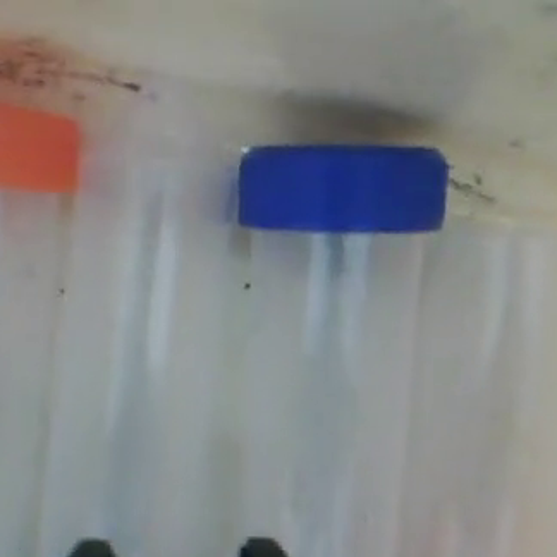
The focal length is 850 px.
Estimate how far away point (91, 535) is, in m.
0.18
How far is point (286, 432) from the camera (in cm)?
17.0
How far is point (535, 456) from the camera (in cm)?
16.5
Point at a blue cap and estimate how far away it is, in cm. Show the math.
Location: (294, 188)
Opposite edges: (239, 189), (446, 189)
Size in the image = 446 - 239 = 207 px
Actual size ≈ 3.3 cm
Distance = focal length * actual size / size in the image = 850 * 3.3 / 207 = 13.6 cm
